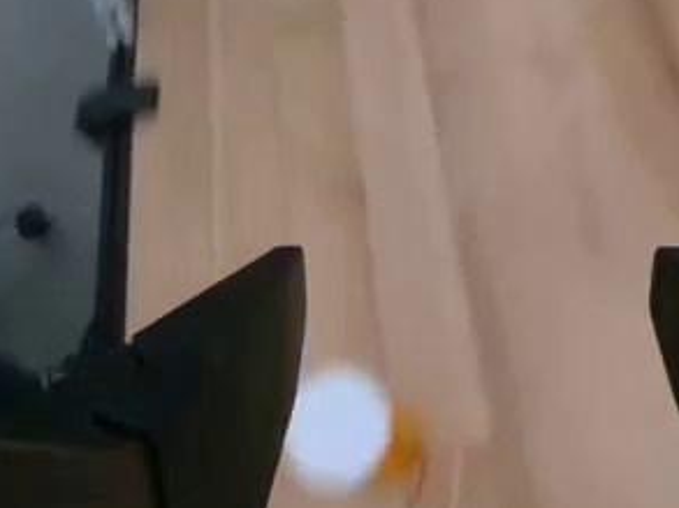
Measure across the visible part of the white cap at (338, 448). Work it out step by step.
Physical size ≈ 4.8 cm
Endpoints: (338, 367), (338, 495)
Size in pixels = 495 - 367 = 128 px
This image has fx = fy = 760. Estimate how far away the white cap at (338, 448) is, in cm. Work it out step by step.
Distance from the camera = focal length · physical size / size in pixels = 760 · 4.8 / 128 = 28.5 cm
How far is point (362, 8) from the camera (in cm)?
48.4
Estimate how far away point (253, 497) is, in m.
0.08
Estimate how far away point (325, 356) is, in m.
0.39
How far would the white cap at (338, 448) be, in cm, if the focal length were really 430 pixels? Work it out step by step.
Distance from the camera = focal length · physical size / size in pixels = 430 · 4.8 / 128 = 16.1 cm
